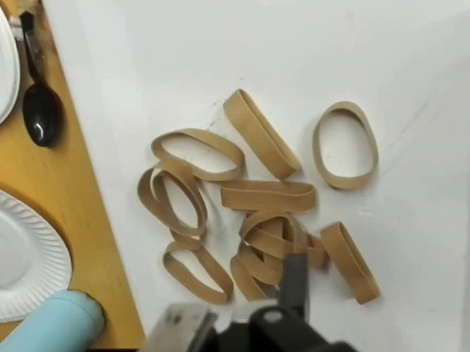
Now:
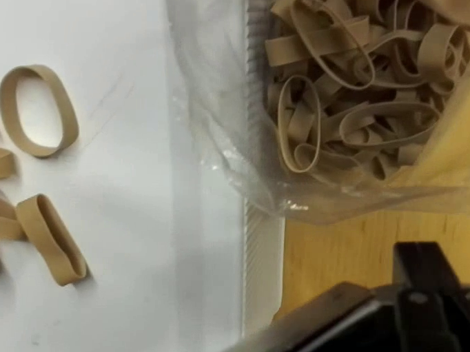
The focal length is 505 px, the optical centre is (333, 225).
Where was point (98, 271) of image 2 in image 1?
[385, 288]
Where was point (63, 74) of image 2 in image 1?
[366, 108]
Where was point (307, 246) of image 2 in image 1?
out of view
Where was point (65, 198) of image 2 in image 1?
[358, 224]
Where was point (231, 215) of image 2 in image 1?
out of view
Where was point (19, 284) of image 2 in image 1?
[311, 303]
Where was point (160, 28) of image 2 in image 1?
out of view
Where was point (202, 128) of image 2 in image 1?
out of view
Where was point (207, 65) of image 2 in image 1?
out of view
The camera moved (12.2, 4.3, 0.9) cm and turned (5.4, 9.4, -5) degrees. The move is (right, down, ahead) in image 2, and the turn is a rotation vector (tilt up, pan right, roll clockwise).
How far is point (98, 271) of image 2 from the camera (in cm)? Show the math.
Same point in image 1: (385, 288)
Lens distortion: small
Without the rotation = (385, 288) rotated by (-5.4, -9.4, 5) degrees = (294, 338)
Disparity in x = 294 − 98 = 196 px
Pixels from centre = 294 − 333 = -39 px
Depth = (focal length × move right − pixels from centre × move ahead) / disparity = (505 × 12.2 − (-39) × 0.9) / 196 = (6161 − (-35.1)) / 196 = 6196.1 / 196 = 31.6 cm
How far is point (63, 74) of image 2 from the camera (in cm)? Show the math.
Same point in image 1: (366, 108)
Lens distortion: small
Without the rotation = (366, 108) rotated by (-5.4, -9.4, 5) degrees = (291, 157)
Disparity in x = 291 − 63 = 228 px
Pixels from centre = 291 − 333 = -42 px
Depth = (focal length × move right − pixels from centre × move ahead) / disparity = (505 × 12.2 − (-42) × 0.9) / 228 = (6161 − (-37.8)) / 228 = 6198.8 / 228 = 27.2 cm
